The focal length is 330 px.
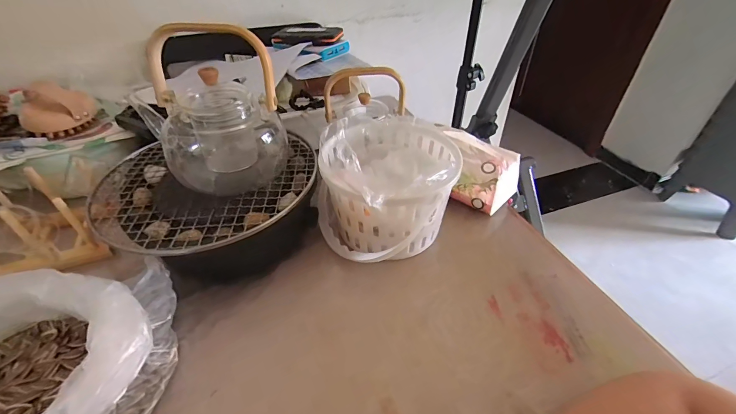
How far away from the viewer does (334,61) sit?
631mm

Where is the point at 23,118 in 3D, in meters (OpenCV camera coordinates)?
(-0.518, -0.133, 0.503)

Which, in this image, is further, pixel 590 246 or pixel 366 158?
pixel 590 246

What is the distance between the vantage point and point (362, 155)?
50.0 centimetres

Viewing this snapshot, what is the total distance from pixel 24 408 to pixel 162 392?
100 mm

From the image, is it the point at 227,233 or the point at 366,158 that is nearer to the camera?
the point at 227,233

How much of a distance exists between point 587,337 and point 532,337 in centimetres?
5.8

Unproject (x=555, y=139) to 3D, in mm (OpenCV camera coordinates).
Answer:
(1142, -413, 2039)

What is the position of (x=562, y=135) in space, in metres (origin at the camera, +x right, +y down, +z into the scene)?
(1.246, -0.462, 2.143)

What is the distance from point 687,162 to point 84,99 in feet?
6.504

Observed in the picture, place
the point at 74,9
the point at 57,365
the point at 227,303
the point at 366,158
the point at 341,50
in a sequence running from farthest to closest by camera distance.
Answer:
the point at 74,9 → the point at 341,50 → the point at 366,158 → the point at 227,303 → the point at 57,365

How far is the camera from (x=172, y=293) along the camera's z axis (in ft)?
1.236

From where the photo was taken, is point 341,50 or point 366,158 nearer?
point 366,158

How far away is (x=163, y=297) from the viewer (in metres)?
0.368

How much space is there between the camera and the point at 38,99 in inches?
20.45

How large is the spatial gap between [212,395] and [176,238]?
0.526 ft

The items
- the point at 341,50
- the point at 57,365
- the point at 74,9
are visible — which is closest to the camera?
the point at 57,365

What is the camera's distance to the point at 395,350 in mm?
346

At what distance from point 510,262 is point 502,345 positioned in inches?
4.88

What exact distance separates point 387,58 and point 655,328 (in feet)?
4.943

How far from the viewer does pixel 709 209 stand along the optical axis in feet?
4.625

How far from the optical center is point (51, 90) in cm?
50.4

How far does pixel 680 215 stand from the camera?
147.5cm
